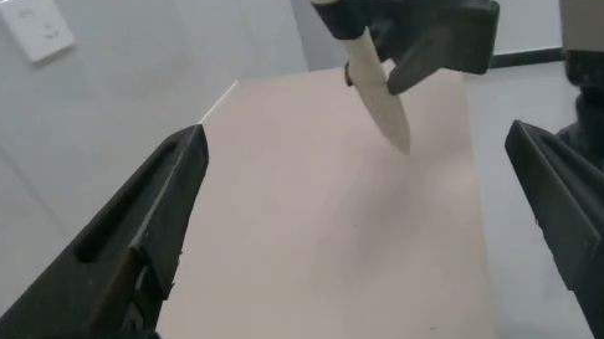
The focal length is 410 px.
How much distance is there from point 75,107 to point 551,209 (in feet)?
2.280

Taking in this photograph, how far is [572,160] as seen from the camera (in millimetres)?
97

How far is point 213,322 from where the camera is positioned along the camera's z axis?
0.478m

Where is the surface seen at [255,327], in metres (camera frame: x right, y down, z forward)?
(-0.051, 0.174, 0.456)

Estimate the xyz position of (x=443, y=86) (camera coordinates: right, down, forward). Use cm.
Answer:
(29.7, -17.6, 83.4)

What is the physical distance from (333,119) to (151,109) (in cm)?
36.0

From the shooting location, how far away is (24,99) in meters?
0.572

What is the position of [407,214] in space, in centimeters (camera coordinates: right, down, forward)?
(14.2, 6.1, 54.4)

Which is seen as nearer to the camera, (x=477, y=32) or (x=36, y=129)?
(x=477, y=32)

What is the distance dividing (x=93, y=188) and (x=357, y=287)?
0.465 meters

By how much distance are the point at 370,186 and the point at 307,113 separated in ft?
1.030

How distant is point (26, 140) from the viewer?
576 millimetres

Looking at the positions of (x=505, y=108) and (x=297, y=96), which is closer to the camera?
(x=297, y=96)

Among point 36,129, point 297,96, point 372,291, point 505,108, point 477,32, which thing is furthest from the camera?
point 505,108

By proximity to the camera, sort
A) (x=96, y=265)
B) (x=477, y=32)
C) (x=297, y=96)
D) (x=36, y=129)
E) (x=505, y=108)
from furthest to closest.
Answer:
(x=505, y=108), (x=297, y=96), (x=36, y=129), (x=477, y=32), (x=96, y=265)

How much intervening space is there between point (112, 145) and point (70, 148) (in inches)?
3.28

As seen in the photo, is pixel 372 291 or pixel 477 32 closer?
pixel 477 32

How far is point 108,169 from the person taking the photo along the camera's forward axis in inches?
27.90

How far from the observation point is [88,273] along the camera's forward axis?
0.077 m

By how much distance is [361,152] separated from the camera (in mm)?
698

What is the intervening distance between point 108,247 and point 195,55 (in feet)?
3.067

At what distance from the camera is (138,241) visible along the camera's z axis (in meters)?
0.085

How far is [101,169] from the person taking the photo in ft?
2.280
